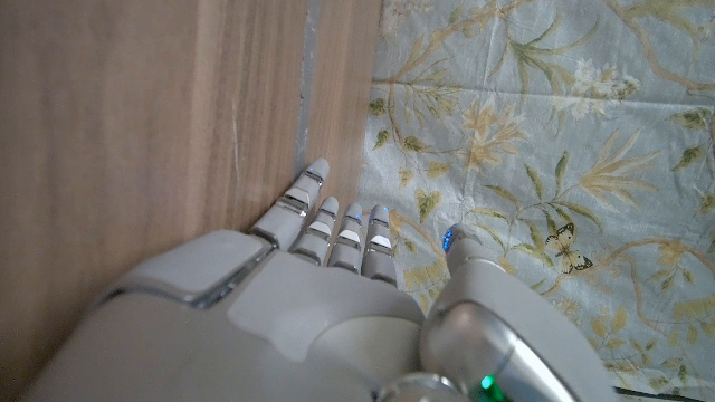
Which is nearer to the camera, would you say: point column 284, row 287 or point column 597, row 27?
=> point column 284, row 287
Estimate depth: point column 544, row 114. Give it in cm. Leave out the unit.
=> 36.0
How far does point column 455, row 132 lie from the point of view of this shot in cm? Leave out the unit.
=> 40.0
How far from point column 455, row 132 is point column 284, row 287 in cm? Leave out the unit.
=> 40.0
